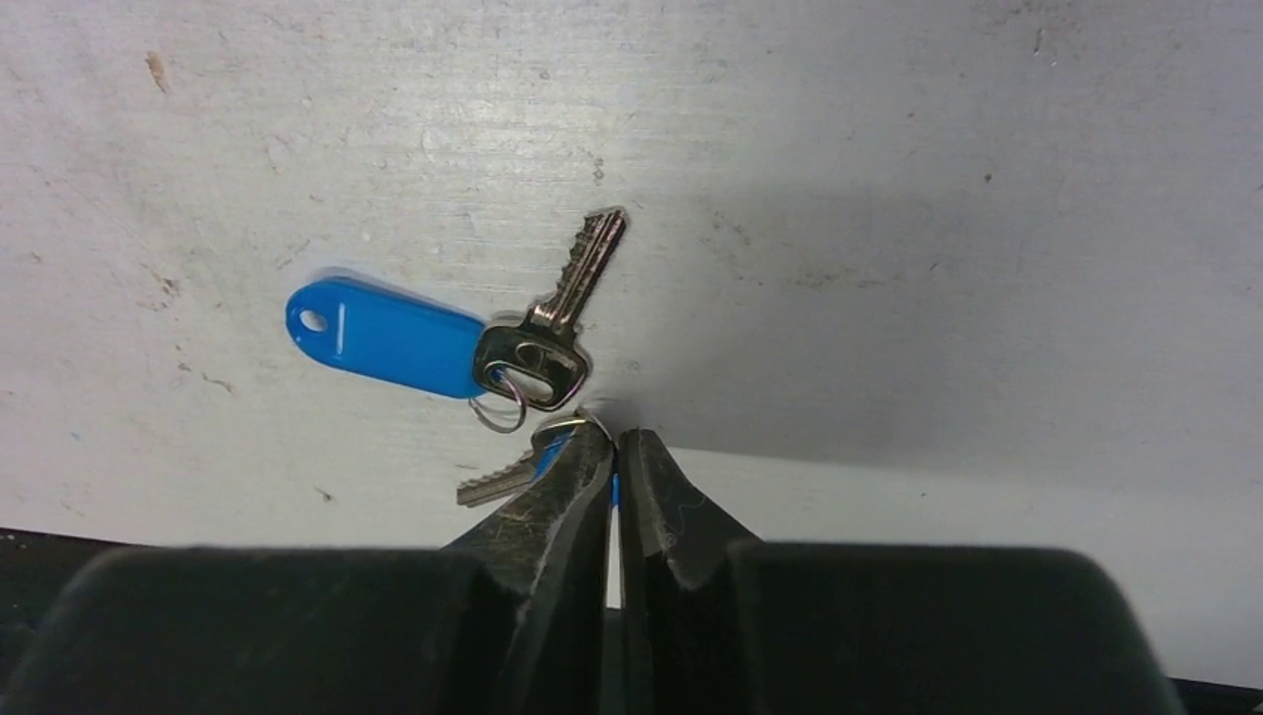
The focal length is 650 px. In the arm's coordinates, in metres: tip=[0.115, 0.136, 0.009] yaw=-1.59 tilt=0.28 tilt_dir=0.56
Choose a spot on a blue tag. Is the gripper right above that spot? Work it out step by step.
Blue tag: at (370, 331)
Going straight down, the gripper lands at: (617, 419)
Error right in the picture ≈ -0.054 m
Error up in the picture ≈ 0.023 m
Picture right, in the arm's axes = (cos(yaw), sin(yaw)) = (cos(-1.59), sin(-1.59)) = (-0.019, -1.000)
Picture up, in the arm's axes = (-sin(yaw), cos(yaw)) = (1.000, -0.019)
Move = error right × picture right + error up × picture up = -0.054 × (-0.019, -1.000) + 0.023 × (1.000, -0.019) = (0.024, 0.054) m
Target = tip + move = (0.115, 0.136) + (0.024, 0.054) = (0.139, 0.190) m
Distance to move = √(0.024² + 0.054²) = 0.059 m
Lined up (within 0.02 m)? 0.059 ≥ 0.02, so no
